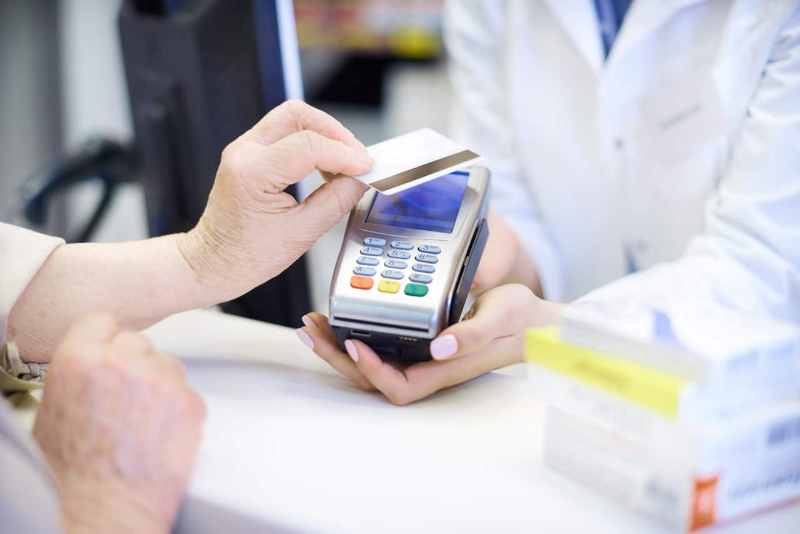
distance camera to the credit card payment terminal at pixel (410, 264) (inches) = 30.0
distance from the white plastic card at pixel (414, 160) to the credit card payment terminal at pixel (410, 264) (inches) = 3.0
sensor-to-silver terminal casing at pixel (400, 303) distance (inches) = 29.2
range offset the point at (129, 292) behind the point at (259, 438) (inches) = 5.3
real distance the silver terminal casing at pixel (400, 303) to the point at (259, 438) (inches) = 4.8
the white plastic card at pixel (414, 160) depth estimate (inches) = 31.1
